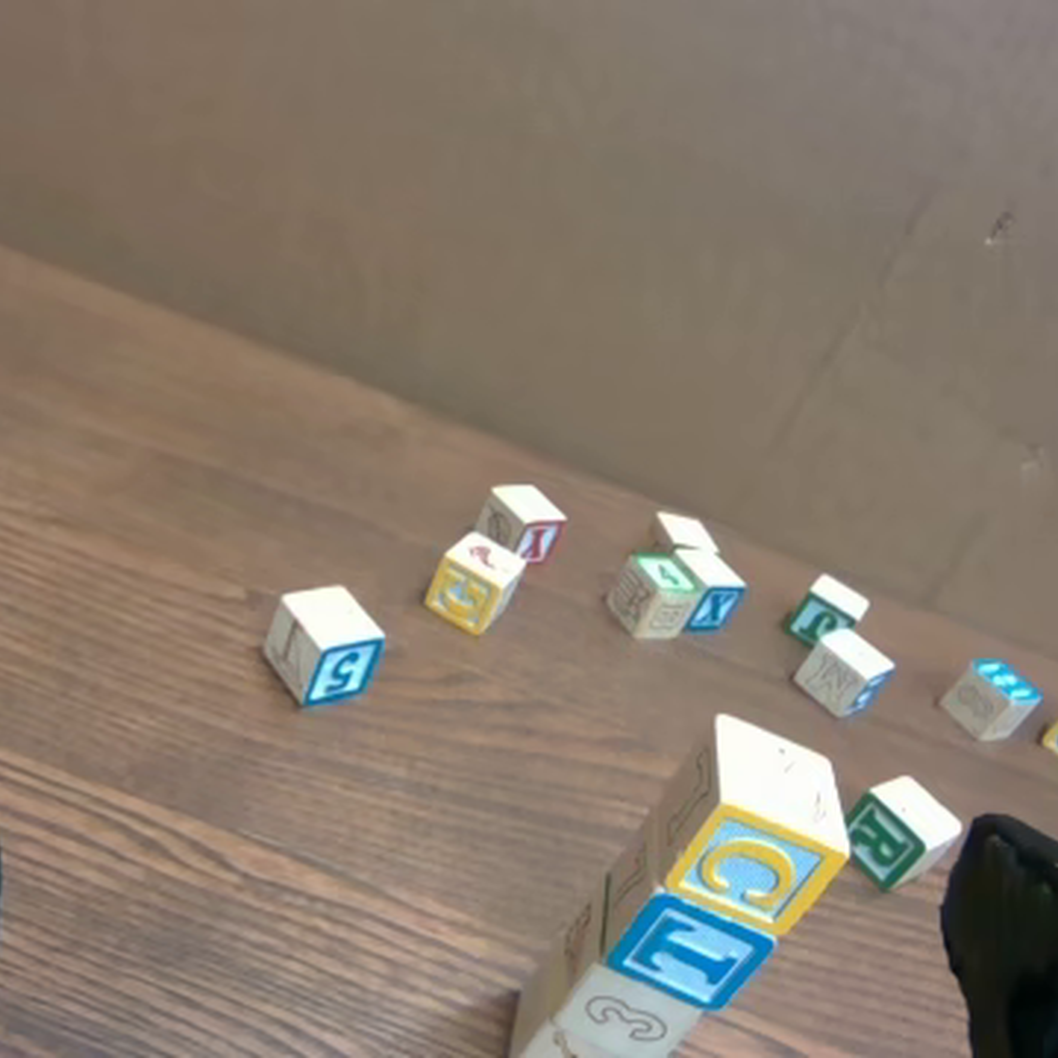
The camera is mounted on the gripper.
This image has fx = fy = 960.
[INFO] the pale J-printed cube @ (x=324, y=645)_width (cm): 4
[INFO] nearer the camera, the pale J-printed cube @ (x=324, y=645) or the pale wooden cube @ (x=847, y=671): pale J-printed cube
[INFO] the pale J-printed cube @ (x=324, y=645) to the pale wooden cube @ (x=847, y=671) dist (cm): 28
